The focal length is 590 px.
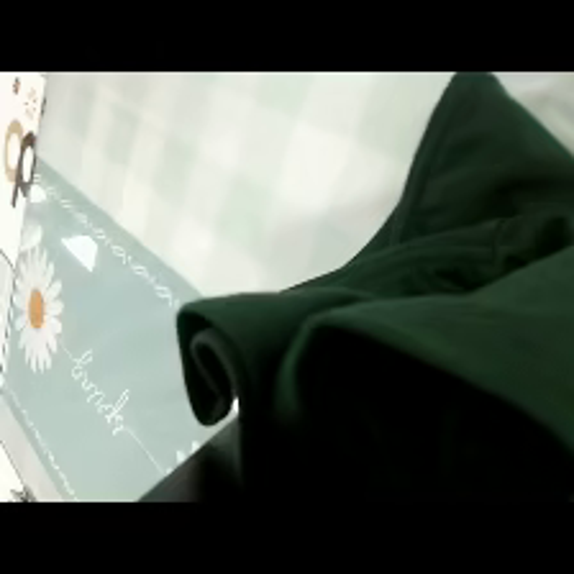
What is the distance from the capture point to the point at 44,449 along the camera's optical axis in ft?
2.008

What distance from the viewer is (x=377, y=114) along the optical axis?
0.258 meters

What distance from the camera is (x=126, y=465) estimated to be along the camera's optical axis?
0.469 metres

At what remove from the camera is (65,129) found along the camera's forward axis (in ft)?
1.703

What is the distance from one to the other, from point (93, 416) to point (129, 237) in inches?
6.65

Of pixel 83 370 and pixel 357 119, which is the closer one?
pixel 357 119

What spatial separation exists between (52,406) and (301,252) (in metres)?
0.381

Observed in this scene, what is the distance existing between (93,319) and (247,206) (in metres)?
0.222

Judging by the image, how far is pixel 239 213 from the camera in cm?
33.8

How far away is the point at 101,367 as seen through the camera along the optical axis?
49.3cm

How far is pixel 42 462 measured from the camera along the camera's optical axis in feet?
2.034

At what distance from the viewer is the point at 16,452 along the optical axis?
2.242 ft

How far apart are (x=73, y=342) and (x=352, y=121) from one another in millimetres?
356

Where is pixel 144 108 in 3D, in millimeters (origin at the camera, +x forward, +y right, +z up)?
(411, -73, 147)

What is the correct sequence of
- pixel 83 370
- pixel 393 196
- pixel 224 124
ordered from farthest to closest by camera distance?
pixel 83 370
pixel 224 124
pixel 393 196

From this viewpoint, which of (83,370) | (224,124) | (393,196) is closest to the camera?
(393,196)

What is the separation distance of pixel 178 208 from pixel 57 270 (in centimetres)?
21.5

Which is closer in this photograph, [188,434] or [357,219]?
[357,219]

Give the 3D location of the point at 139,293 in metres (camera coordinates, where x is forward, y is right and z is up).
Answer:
(0.434, -0.081, 0.019)

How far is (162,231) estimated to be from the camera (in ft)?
1.326

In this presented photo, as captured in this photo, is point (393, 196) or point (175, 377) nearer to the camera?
point (393, 196)

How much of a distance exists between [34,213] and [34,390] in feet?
0.607

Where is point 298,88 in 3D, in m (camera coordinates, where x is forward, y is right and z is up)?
(0.295, 0.025, 0.116)
